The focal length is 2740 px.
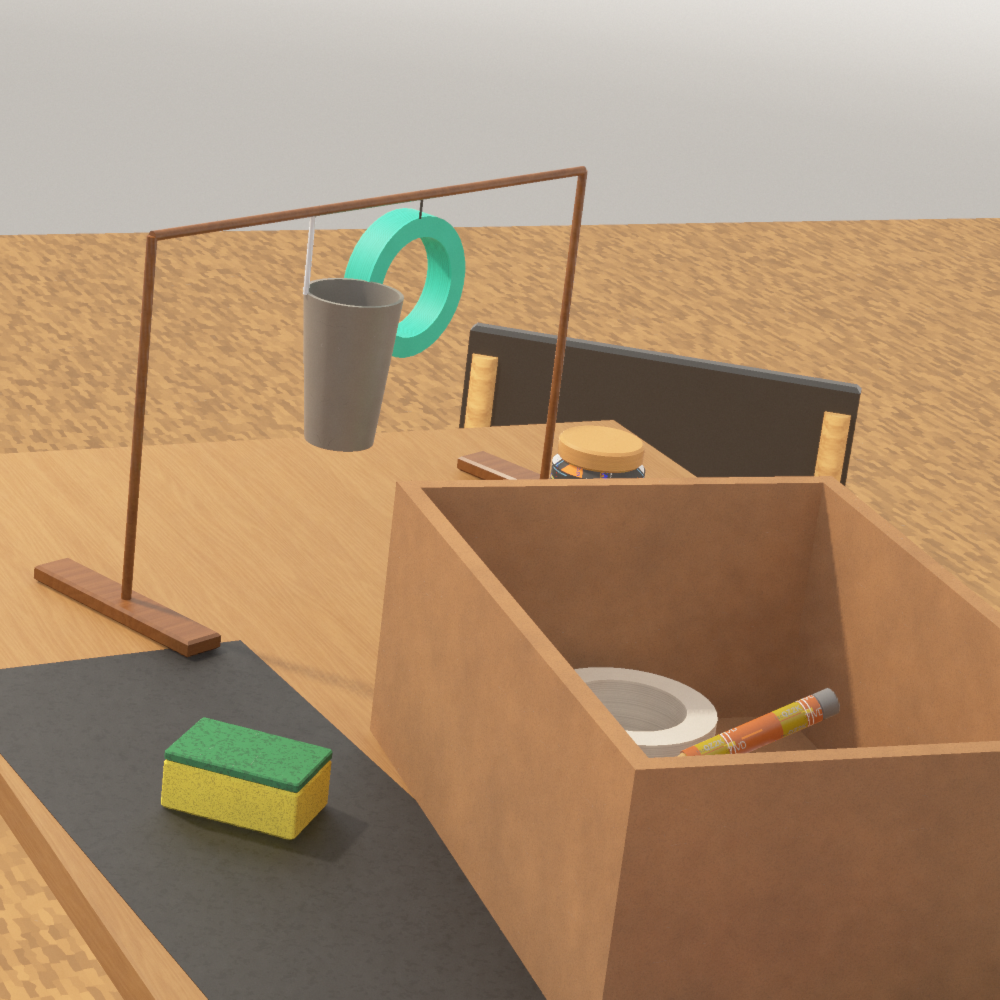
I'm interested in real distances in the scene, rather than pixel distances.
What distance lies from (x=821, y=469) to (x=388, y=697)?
1.262 meters

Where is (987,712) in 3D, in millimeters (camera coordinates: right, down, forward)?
(283, 123, 1591)

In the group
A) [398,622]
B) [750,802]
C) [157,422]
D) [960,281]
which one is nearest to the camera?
[750,802]

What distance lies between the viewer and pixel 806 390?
288.6cm

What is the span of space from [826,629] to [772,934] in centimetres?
40.4

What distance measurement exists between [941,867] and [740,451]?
151.0 cm

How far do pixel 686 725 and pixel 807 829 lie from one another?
0.302 metres

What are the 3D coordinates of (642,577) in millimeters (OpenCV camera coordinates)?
(92, 50, 1764)

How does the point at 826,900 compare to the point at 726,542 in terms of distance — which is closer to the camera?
the point at 826,900

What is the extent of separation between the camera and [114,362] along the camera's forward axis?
540.6 cm

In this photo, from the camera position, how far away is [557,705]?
1442 millimetres

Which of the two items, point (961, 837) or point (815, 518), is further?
point (815, 518)

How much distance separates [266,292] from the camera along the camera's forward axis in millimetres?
5984

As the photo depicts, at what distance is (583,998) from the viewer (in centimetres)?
141.3

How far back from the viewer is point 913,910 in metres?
1.435

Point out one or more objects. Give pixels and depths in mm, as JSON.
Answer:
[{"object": "cup", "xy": [347, 359], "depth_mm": 1914}]

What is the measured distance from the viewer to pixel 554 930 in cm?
145.1

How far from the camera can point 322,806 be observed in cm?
163.6
